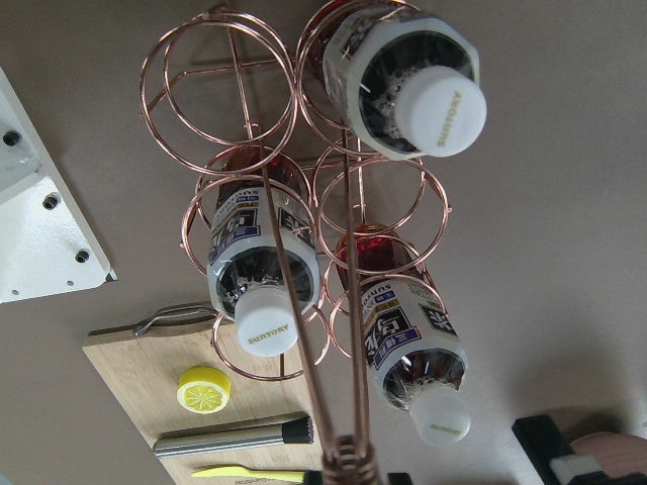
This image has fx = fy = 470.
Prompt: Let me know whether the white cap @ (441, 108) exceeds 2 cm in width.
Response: Yes

